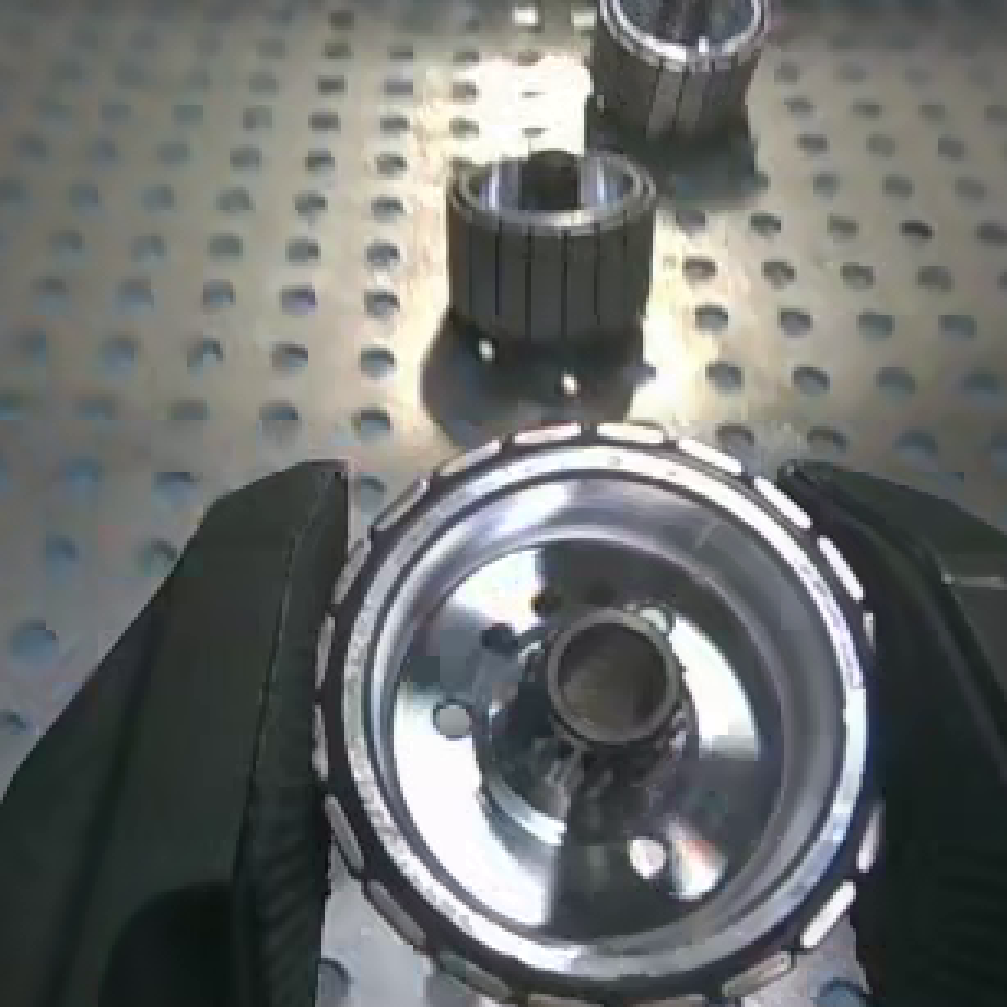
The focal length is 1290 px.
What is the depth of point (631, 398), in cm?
21.7
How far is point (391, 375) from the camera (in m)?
0.22
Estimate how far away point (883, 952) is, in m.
0.08
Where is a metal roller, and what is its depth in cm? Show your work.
Pixel: (680, 8)
Edges: (594, 32), (760, 54)
Size in the image = √((760 - 594)² + (54 - 32)²) = 167 px
Actual size ≈ 3.5 cm
Distance from the camera = focal length · actual size / size in the image = 1290 · 3.5 / 167 = 27.0 cm
